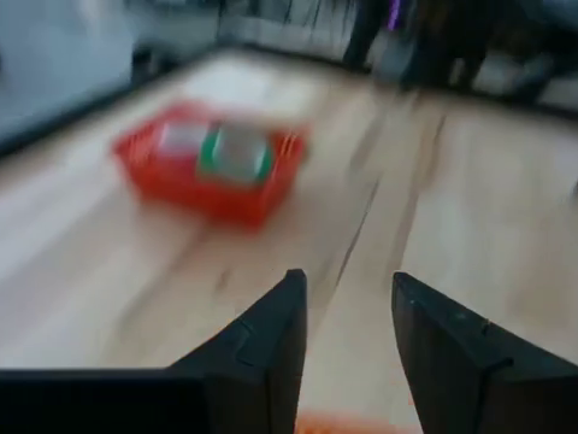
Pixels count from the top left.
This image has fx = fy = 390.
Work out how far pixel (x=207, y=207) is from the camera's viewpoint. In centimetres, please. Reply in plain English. Maybe 35.8 cm.
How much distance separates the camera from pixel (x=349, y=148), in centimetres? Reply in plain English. Its depth is about 46.5 cm.
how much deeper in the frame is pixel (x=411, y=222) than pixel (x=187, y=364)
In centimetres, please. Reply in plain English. Depth difference is 30.4 cm.
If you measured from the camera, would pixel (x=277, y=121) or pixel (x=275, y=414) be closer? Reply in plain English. Pixel (x=275, y=414) is closer.
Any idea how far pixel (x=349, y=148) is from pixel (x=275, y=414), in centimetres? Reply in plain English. approx 42.1 cm
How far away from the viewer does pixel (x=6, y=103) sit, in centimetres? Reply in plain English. 223.5 cm.
